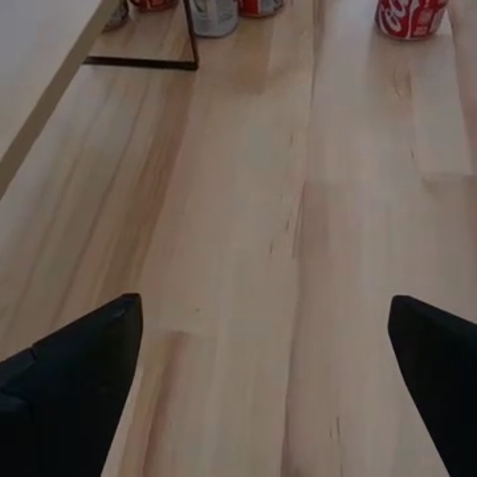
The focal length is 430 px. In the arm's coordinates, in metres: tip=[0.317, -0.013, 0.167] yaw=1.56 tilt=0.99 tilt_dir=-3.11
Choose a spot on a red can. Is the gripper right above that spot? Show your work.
Red can: at (408, 21)
Spot straight below the gripper: (267, 451)
Error right in the picture ≈ 0.156 m
Error up in the picture ≈ 0.371 m
Picture right, in the arm's axes = (cos(yaw), sin(yaw)) = (cos(1.56), sin(1.56)) = (0.011, 1.000)
Picture up, in the arm's axes = (-sin(yaw), cos(yaw)) = (-1.000, 0.011)
Move = error right * picture right + error up * picture up = 0.156 * (0.011, 1.000) + 0.371 * (-1.000, 0.011) = (-0.369, 0.160) m
New position = tip + move = (0.317, -0.013) + (-0.369, 0.160) = (-0.052, 0.147) m
Distance to move = sqrt((-0.369)^2 + 0.160^2) = 0.402 m
Lined up (within 0.02 m)? 0.402 >= 0.02, so no
